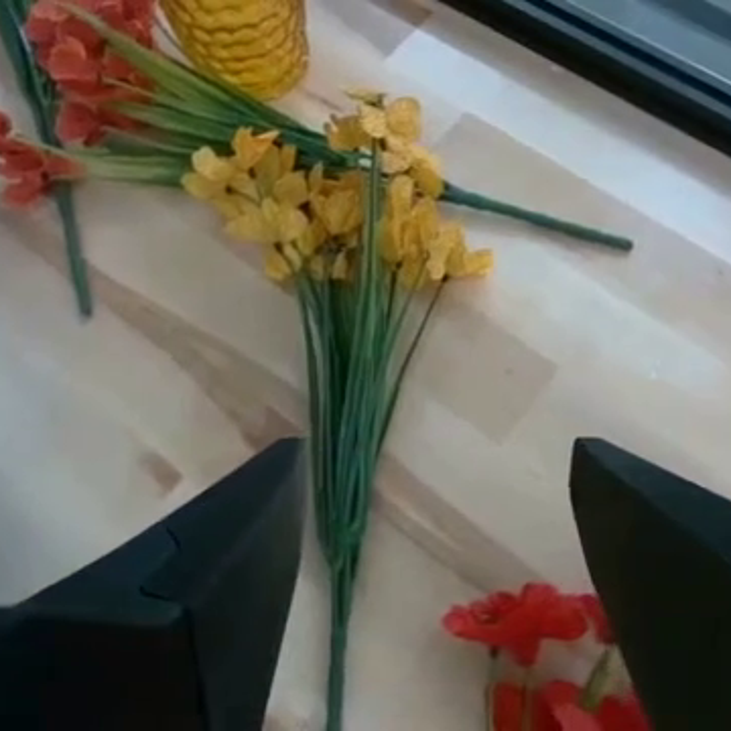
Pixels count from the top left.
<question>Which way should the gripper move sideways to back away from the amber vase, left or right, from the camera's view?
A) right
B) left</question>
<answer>A) right</answer>
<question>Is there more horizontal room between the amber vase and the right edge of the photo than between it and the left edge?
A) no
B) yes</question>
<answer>B) yes</answer>
